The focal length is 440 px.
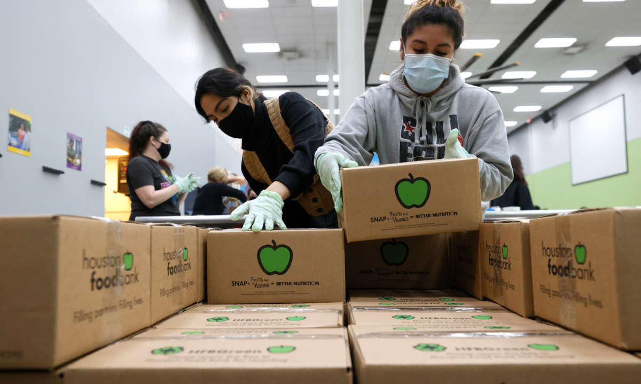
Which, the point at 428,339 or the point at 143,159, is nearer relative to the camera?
the point at 428,339

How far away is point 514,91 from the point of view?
9859 millimetres

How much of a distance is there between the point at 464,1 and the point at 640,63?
4.39 metres

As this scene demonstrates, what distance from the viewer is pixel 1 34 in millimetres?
2277

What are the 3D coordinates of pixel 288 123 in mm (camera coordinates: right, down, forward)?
(-112, -237, 1536)

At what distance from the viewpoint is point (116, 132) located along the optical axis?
11.9 feet

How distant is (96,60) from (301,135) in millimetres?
2581

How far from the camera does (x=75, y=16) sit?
9.92 feet

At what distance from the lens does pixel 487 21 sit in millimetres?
6590

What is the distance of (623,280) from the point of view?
622mm

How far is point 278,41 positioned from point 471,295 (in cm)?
693

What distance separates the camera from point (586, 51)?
777 centimetres

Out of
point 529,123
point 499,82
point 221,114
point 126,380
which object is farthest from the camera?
point 529,123

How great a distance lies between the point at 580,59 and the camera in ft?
26.7

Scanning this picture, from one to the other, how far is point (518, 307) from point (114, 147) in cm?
395

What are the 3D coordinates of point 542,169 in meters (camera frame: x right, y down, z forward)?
(6.21, -0.64, 12.36)

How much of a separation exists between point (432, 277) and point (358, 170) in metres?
0.43

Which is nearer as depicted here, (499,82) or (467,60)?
(499,82)

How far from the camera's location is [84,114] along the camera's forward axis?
3.12 metres

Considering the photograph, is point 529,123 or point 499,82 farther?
point 529,123

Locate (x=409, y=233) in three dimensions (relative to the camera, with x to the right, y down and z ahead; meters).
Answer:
(0.21, 0.10, 1.04)

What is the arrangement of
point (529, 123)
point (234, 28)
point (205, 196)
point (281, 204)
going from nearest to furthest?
point (281, 204), point (205, 196), point (234, 28), point (529, 123)

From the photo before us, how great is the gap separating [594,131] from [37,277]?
11085 millimetres
